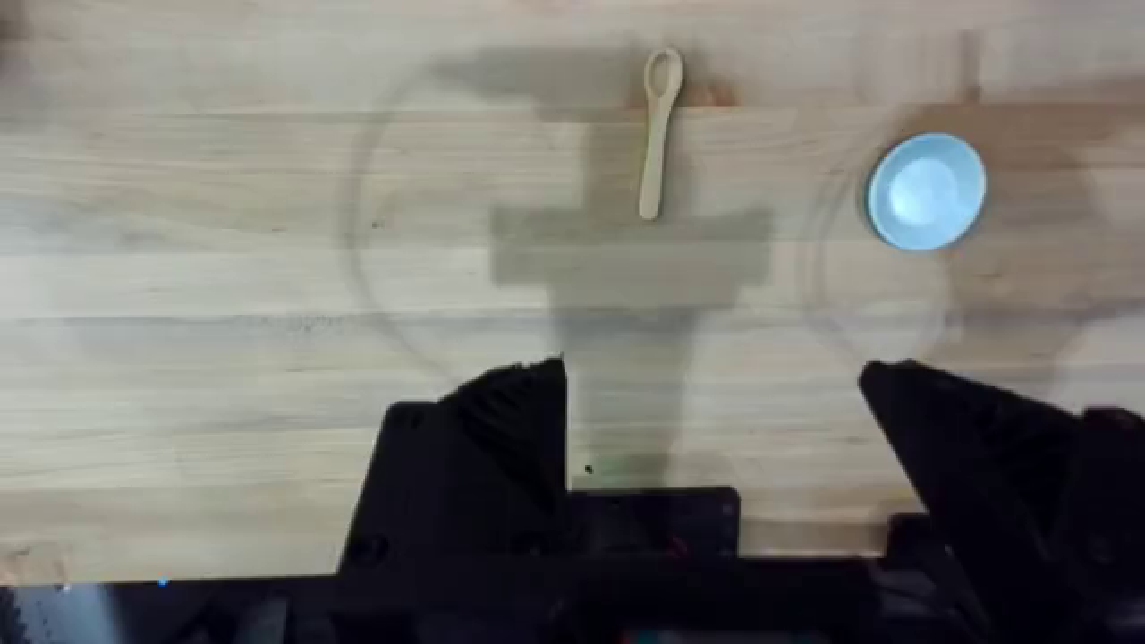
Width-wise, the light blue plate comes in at 8.2 centimeters.
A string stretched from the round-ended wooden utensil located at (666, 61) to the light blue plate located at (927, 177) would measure 19.9 centimeters.
